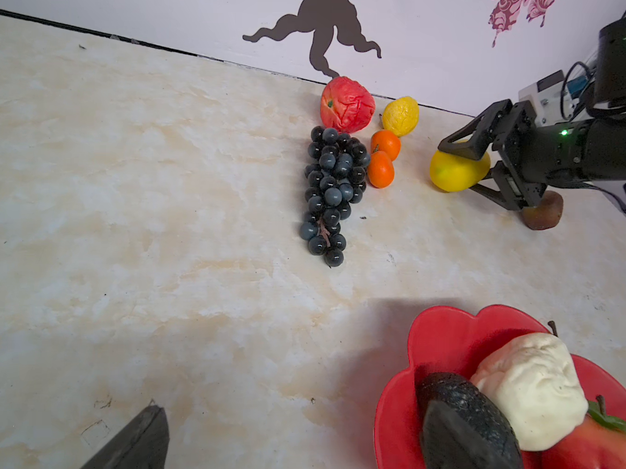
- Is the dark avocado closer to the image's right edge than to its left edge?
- Yes
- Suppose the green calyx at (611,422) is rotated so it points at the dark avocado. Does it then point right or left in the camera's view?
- Left
